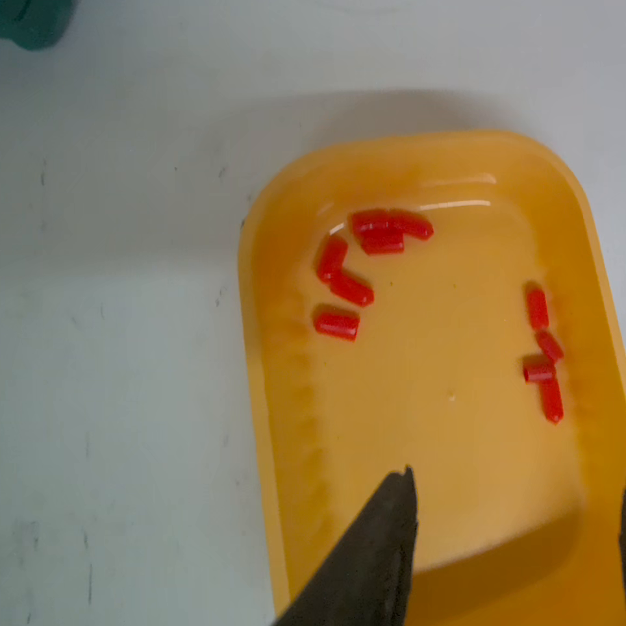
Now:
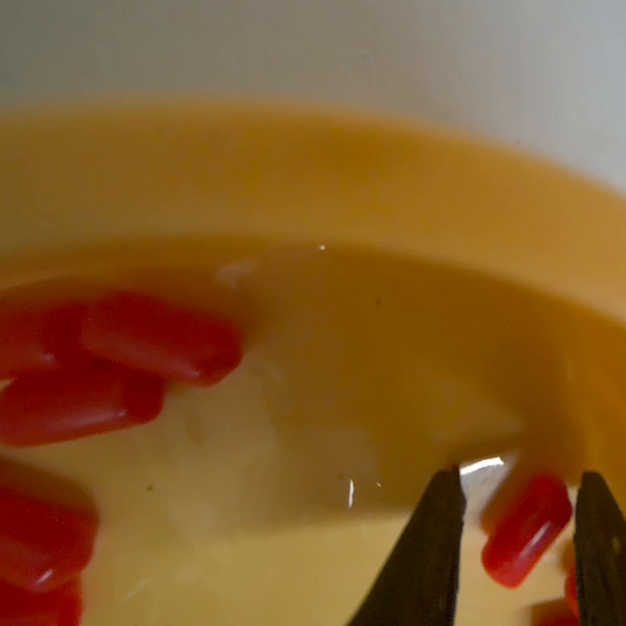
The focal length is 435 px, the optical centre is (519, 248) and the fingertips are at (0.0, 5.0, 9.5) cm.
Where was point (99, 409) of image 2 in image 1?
[393, 243]
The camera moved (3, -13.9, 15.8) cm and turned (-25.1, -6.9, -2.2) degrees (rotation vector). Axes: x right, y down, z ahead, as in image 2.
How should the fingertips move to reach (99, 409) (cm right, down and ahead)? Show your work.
Same point in image 1: (393, 243)
Lens distortion: small
Corrected for the turn = (393, 243) rotated by (25.1, 6.9, 2.2) degrees = (442, 37)
Parallax in y = 37 - 409 = -372 px
Pixels from centre = 37 - 248 = -211 px
Depth = (focal length × move down - pixels from centre × move ahead) / parallax = (435 × (-13.9) - (-211) × 15.8) / (-372) = (-6046.5 - (-3333.8)) / (-372) = -2712.7 / (-372) = 7.3 cm
Right of the camera ≈ -7.1 cm
Down from the camera ≈ 2.5 cm
Offset = (right, down, depth) - fingertips = (-7.1, 2.5, 7.3) - (0.0, 5.0, 9.5) = (-7.1, -2.5, -2.2) cm
Is that point where the fingertips would close? no
